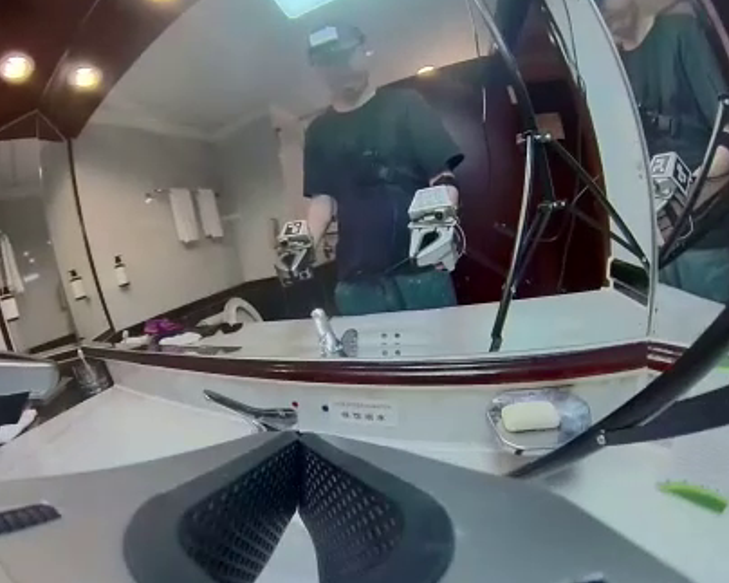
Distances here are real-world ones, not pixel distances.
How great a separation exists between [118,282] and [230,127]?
1.454 metres

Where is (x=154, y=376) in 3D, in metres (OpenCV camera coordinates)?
(-0.505, 0.214, 0.525)

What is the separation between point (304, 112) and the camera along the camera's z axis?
1.913 meters

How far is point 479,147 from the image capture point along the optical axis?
1263 mm

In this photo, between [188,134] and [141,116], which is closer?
[141,116]

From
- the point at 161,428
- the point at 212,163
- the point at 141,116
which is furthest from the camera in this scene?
the point at 212,163

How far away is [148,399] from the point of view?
0.550m

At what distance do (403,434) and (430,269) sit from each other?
62.6cm

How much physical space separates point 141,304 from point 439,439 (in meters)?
1.637

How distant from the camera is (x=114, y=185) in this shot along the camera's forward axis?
108.4 cm

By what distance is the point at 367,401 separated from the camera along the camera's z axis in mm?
360

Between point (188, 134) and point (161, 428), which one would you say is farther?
point (188, 134)

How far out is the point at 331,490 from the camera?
0.084 m

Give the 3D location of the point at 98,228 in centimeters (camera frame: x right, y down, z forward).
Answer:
(-138.3, -35.0, 99.7)

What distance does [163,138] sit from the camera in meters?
1.388

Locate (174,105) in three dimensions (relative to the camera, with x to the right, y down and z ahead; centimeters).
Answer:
(-119.7, -126.8, 131.3)

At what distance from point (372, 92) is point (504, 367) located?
2.824ft

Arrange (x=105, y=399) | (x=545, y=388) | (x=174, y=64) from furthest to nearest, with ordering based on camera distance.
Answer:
(x=174, y=64), (x=105, y=399), (x=545, y=388)

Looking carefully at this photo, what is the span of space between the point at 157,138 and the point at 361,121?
1.541 metres

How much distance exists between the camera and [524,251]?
0.449 meters

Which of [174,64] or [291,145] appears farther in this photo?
[291,145]

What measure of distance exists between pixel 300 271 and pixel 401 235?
35.6 cm

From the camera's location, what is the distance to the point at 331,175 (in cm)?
87.1
